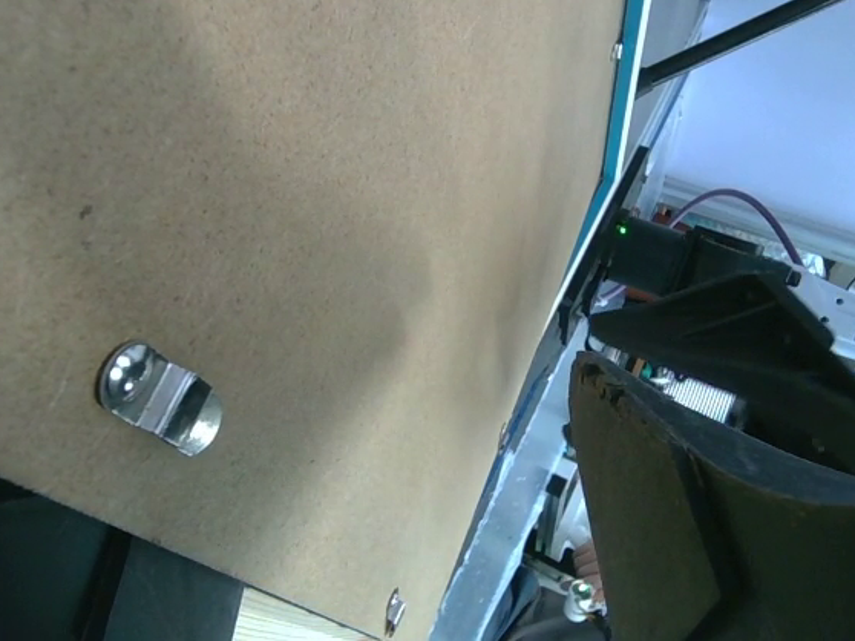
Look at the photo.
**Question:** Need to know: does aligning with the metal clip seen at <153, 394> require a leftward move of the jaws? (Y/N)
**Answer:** Y.

